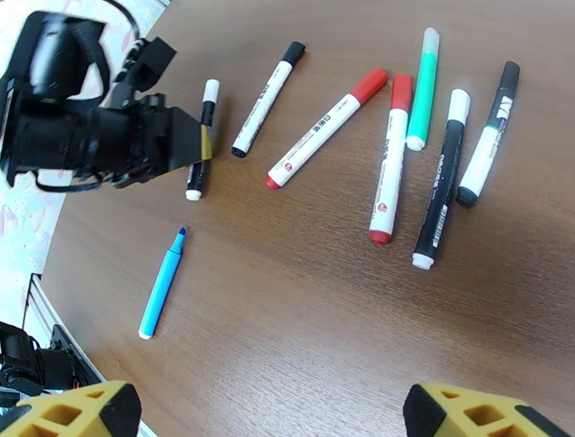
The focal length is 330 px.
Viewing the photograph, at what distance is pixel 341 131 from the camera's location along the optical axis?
0.894 ft

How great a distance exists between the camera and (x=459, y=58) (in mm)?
237

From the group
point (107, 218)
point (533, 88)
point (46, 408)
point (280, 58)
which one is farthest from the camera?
point (107, 218)

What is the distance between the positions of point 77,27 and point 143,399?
357 millimetres

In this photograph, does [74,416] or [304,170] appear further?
[304,170]

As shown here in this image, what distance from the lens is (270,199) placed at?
0.286 metres

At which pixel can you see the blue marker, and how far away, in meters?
(162, 283), 0.306 meters

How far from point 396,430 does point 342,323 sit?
0.091 m

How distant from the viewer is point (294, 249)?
0.262 metres

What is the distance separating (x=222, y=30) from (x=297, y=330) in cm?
42.6

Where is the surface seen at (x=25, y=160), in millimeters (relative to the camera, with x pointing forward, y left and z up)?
(174, 189, 46)

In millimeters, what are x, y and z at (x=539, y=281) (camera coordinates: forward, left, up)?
(165, -172, -39)

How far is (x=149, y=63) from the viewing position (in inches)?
10.25

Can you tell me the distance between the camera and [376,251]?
230mm

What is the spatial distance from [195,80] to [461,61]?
33.3 cm

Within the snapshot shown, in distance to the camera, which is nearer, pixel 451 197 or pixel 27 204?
pixel 451 197

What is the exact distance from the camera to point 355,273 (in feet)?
0.764

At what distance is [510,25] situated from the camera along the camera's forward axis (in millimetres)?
216
